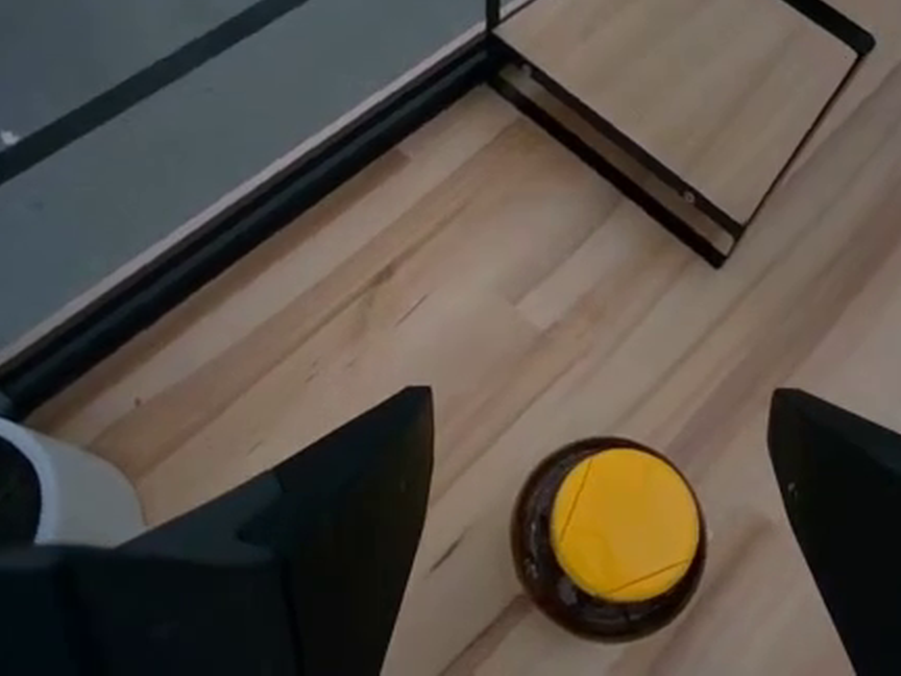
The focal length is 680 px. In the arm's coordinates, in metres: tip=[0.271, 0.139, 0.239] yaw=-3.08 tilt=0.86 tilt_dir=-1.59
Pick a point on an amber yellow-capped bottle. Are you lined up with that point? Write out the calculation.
Amber yellow-capped bottle: pixel (607, 539)
Going straight down, the gripper lands at: (551, 549)
Error right in the image ≈ 0.017 m
Error up in the image ≈ 0.003 m
Image right, in the arm's axes = (cos(yaw), sin(yaw)) = (cos(-3.08), sin(-3.08)) = (-0.998, -0.062)
Image up, in the arm's axes = (-sin(yaw), cos(yaw)) = (0.062, -0.998)
Move = error right × image right + error up × image up = 0.017 × (-0.998, -0.062) + 0.003 × (0.062, -0.998) = (-0.017, -0.004) m
Target = tip + move = (0.271, 0.139) + (-0.017, -0.004) = (0.254, 0.135) m
Length of the move = √((-0.017)² + (-0.004)²) = 0.017 m
Lined up (within 0.02 m)? 0.017 < 0.02, so yes
